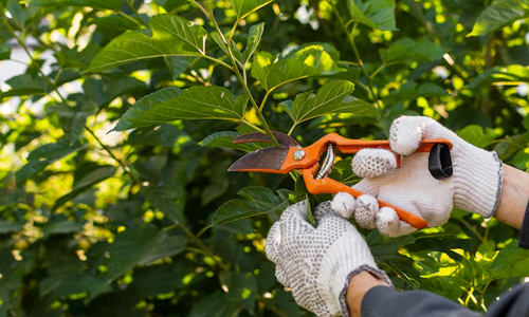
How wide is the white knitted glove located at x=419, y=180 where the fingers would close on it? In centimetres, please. 10.7 centimetres
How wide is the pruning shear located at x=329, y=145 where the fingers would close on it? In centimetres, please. 5.5 centimetres
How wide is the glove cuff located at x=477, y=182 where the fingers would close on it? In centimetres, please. 6.3 centimetres
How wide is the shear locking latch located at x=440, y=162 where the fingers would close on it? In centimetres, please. 2.1 centimetres
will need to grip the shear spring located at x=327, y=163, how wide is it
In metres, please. 0.010 metres
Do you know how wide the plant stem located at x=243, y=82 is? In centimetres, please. 0.4 centimetres
